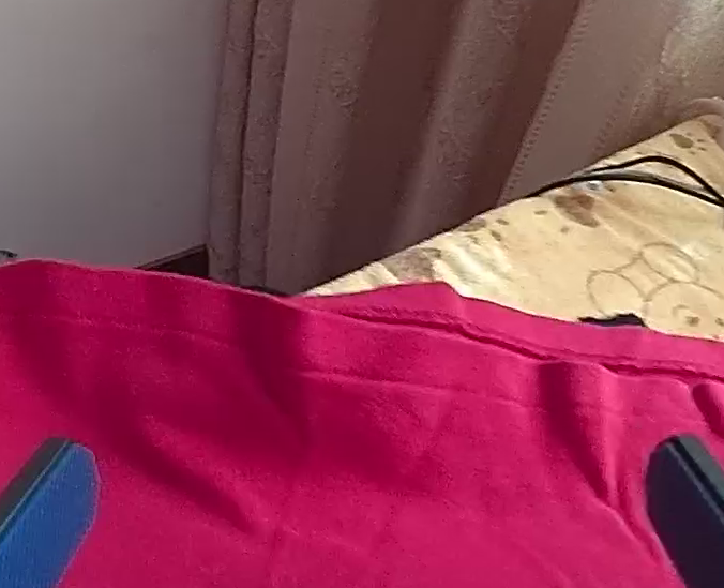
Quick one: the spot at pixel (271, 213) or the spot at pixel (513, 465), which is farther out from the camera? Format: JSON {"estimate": "spot at pixel (271, 213)"}
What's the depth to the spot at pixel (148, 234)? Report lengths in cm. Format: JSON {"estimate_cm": 101.2}
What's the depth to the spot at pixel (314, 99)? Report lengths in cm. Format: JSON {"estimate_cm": 78.6}
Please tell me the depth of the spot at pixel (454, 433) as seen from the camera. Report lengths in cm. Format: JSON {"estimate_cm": 17.8}
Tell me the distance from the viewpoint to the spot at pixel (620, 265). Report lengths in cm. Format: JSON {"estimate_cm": 33.6}
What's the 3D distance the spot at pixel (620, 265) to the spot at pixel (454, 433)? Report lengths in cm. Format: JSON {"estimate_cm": 20.1}
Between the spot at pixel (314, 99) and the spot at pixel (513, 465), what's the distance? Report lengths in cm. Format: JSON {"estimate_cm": 67.8}
